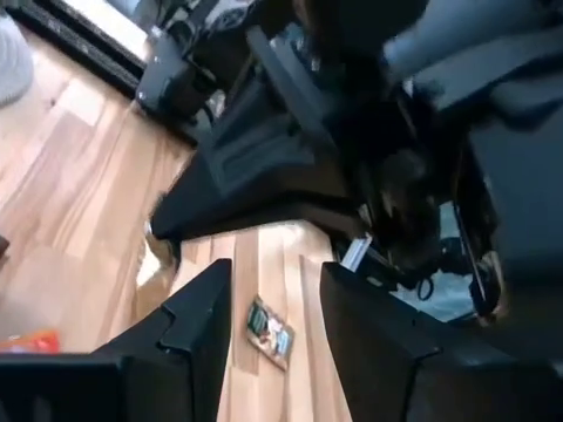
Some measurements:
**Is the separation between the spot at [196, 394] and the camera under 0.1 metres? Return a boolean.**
True

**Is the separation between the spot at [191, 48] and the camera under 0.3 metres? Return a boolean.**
False

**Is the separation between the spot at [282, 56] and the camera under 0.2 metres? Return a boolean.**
True

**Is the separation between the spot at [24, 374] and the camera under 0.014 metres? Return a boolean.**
False

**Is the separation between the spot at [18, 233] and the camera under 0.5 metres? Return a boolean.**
True

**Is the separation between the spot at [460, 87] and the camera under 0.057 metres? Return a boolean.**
False

